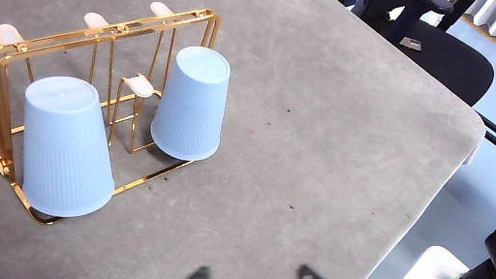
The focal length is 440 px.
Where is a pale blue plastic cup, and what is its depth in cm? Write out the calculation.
Location: (68, 175)
Endpoints: (68, 77), (68, 216)
Apparent span = 216 − 77 = 139 px
True span ≈ 12.7 cm
Distance from the camera = focal length × true span ÷ apparent span = 440 × 12.7 ÷ 139 = 40.2 cm
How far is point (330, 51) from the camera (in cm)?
83.0
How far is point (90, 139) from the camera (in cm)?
38.4
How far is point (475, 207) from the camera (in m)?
1.907
